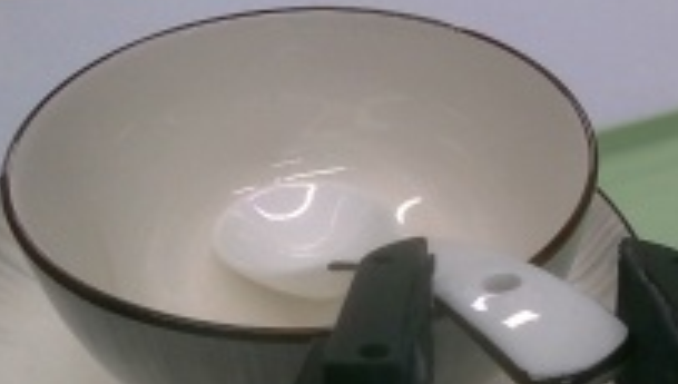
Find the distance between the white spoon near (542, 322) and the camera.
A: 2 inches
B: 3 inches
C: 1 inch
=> B
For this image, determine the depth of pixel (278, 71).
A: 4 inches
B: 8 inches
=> B
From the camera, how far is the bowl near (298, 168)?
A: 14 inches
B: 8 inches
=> B
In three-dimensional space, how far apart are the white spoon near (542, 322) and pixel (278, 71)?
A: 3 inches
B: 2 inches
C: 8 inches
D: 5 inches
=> D
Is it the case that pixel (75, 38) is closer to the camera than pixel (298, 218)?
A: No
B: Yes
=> A
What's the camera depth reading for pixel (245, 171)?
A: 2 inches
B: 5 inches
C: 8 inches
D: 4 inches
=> C
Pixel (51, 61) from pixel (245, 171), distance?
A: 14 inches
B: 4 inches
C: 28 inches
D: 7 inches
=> D
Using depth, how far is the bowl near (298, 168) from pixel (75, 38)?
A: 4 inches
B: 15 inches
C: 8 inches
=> C
